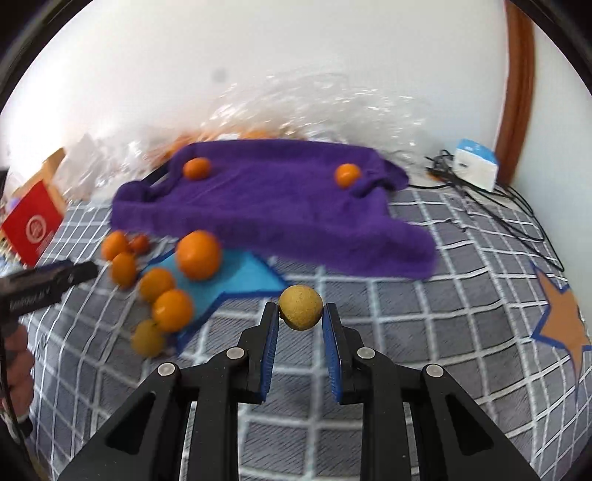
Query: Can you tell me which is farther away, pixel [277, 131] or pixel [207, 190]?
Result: Farther: pixel [277, 131]
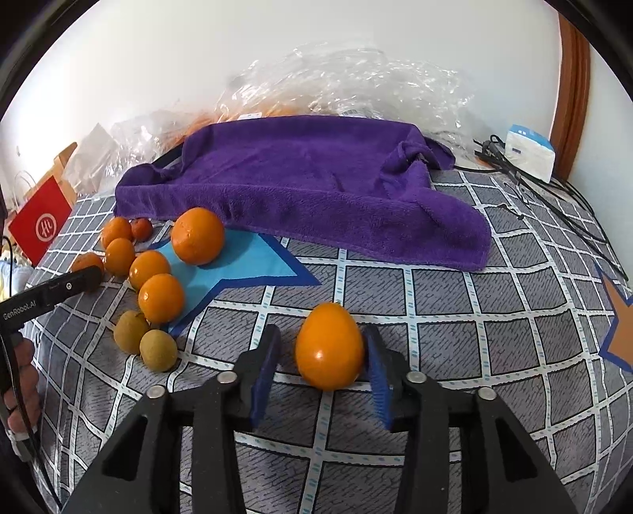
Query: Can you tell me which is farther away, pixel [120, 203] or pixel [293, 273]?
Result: Farther: pixel [120, 203]
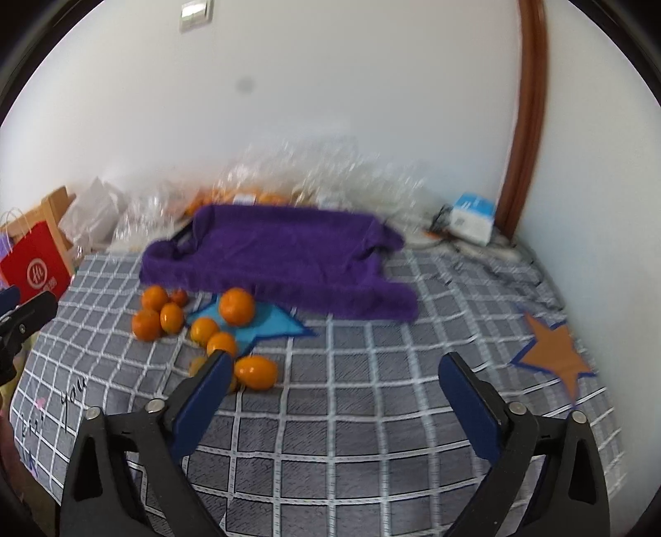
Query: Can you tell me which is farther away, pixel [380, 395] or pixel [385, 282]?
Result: Farther: pixel [385, 282]
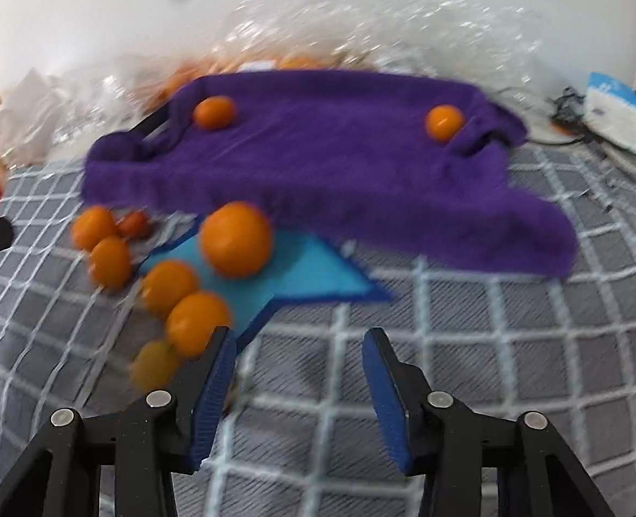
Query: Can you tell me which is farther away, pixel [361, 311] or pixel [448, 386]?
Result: Farther: pixel [361, 311]
